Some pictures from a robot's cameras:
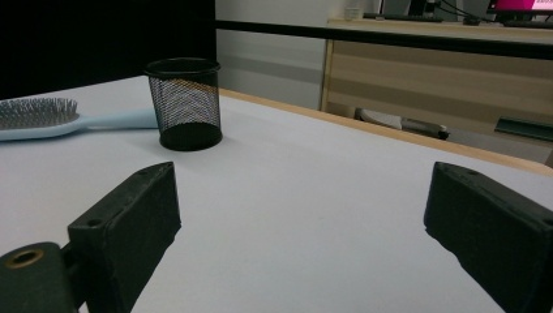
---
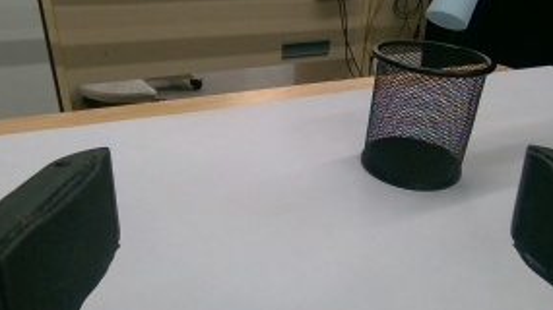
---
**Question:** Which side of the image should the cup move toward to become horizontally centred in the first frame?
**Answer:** right

